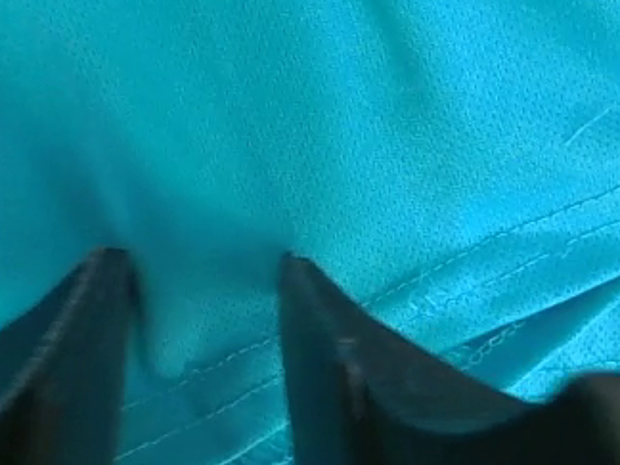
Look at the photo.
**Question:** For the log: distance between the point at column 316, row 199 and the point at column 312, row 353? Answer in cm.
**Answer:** ~4.6 centimetres.

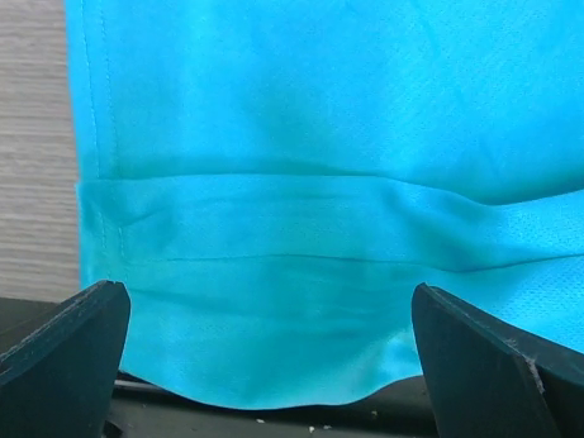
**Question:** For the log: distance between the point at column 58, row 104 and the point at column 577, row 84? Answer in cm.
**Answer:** ~20.7 centimetres.

